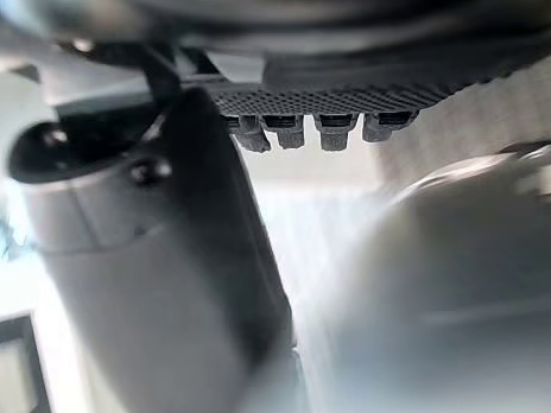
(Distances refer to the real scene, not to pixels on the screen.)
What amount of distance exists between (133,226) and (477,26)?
5.3cm

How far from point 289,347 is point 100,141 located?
0.05 metres

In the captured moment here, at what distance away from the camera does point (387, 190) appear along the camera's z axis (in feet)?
2.13

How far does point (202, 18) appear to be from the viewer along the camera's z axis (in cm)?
4.6

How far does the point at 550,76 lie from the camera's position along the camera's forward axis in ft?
1.57

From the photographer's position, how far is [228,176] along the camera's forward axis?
59 millimetres

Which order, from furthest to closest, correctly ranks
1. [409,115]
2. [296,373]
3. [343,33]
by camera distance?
1. [409,115]
2. [296,373]
3. [343,33]

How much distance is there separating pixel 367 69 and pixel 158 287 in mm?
45

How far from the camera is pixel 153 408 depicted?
62 millimetres

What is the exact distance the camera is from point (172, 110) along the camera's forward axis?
5.3 centimetres

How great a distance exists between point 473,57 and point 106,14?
5.0cm

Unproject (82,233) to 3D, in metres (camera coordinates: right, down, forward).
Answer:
(-0.025, 0.004, 0.050)

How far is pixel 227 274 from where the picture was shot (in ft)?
0.19

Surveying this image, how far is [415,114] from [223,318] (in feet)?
0.32

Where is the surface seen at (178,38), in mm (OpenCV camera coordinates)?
(-13, -22, 50)

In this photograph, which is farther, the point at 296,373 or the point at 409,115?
the point at 409,115

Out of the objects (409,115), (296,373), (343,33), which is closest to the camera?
(343,33)

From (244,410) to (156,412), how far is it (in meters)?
0.01

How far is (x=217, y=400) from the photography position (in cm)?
6.2

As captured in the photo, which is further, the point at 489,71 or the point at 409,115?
the point at 409,115

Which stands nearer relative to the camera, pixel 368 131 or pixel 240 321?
pixel 240 321

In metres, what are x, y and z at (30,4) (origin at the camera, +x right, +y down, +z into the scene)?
(-0.030, -0.025, 0.048)

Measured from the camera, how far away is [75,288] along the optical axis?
0.175ft
